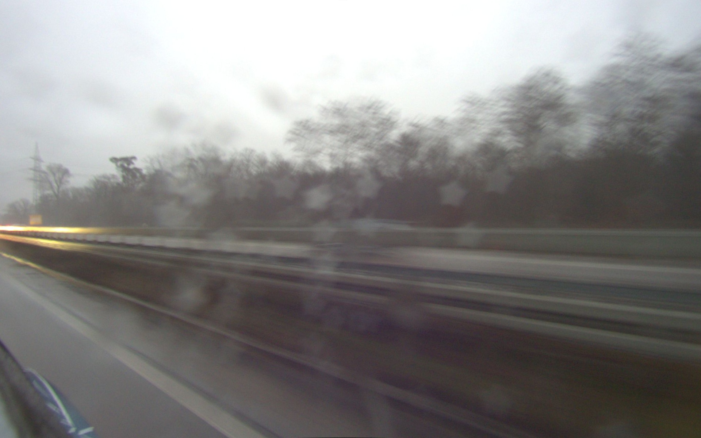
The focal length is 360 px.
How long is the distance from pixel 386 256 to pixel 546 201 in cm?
2904

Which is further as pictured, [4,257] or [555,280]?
[4,257]

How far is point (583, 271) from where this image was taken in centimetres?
308

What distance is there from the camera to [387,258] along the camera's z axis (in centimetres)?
422

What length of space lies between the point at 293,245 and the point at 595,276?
3.55 meters

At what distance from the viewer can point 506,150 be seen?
35.9 m

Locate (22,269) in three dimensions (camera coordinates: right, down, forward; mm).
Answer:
(-10947, 1727, 12369)

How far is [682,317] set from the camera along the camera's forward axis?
243 centimetres

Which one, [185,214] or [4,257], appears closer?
[4,257]

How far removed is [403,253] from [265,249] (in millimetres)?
2541

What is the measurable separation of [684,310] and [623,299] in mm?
511

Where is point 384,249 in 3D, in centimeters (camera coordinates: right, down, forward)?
(45, 36, 419)

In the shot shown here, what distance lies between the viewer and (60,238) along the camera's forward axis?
15.2 meters

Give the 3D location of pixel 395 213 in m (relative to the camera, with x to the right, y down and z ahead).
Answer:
(0.57, -0.05, 4.12)

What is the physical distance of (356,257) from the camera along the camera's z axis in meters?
4.54

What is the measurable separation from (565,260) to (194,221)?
198 feet

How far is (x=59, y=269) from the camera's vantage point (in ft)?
35.4

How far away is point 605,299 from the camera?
2.86 meters

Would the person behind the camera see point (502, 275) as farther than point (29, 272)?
No

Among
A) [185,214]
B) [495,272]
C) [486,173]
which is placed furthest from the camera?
[185,214]

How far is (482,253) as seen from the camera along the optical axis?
3601 millimetres

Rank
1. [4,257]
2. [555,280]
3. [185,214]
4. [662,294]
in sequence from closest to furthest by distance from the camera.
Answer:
[662,294], [555,280], [4,257], [185,214]

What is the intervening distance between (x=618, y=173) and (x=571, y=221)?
3806 cm
